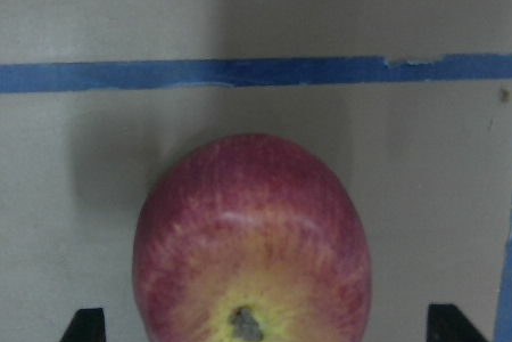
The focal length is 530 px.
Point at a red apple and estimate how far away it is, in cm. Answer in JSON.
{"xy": [253, 258], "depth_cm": 14.0}
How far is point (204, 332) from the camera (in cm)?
14.4
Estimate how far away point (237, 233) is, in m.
0.141
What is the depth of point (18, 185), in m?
0.189
